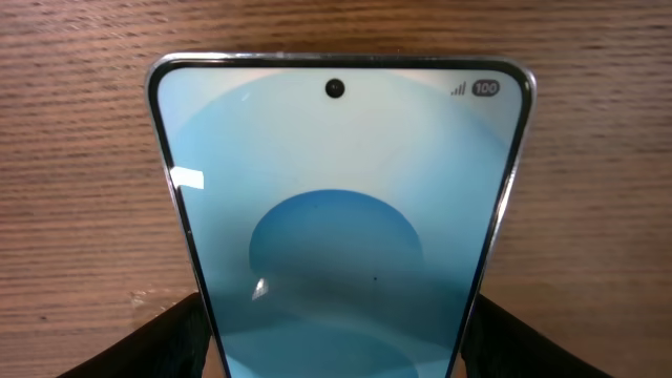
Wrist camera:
(1) Which of point (184,264) and point (63,17) is at the greater distance from the camera?
Solution: point (184,264)
(2) distance camera point (331,130)
[inches]
Solution: 2.7 inches
(3) Is the separation between point (505,93) and the camera under 1 inch?
Solution: no
(4) How far does the camera sit from point (180,156) in inches?
Solution: 2.8 inches
(5) How far does point (498,57) lie from the point of view of this shot in inches?
Solution: 3.1 inches
(6) Looking at this photo, what's the depth of point (276,187) in inches?
Solution: 2.9 inches
